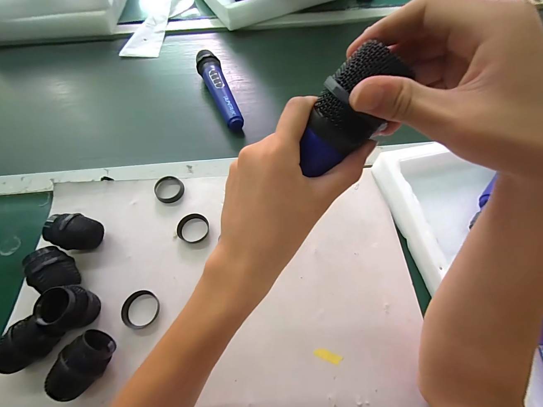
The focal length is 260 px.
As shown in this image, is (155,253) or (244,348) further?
(155,253)

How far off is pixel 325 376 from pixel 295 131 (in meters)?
0.274

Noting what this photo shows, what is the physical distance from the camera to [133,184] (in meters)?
0.413

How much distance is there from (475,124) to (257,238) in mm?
130

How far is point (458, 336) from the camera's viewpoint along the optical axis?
0.206 meters

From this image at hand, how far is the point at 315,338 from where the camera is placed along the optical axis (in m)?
0.310

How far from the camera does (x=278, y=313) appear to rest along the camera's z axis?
0.327m

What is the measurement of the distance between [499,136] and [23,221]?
0.548 metres

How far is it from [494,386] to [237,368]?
0.793ft

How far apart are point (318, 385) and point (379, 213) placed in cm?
24.0

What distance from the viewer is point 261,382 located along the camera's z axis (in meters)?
0.290

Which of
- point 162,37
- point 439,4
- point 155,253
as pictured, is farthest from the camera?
point 162,37

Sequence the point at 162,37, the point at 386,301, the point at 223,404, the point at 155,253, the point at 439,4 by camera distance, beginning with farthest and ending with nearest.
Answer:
the point at 162,37 → the point at 155,253 → the point at 386,301 → the point at 223,404 → the point at 439,4

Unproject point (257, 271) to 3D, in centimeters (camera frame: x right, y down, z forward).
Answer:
(-0.9, 4.5, 17.0)

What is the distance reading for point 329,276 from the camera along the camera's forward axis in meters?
0.344

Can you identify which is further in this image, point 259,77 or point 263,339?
point 259,77

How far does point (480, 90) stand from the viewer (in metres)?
0.126

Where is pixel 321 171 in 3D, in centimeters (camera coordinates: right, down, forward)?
(3.5, -2.2, 18.2)

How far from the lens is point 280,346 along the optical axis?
30.7cm

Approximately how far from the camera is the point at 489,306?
0.597 feet

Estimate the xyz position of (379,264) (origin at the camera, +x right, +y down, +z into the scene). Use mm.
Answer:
(147, 83, 353)
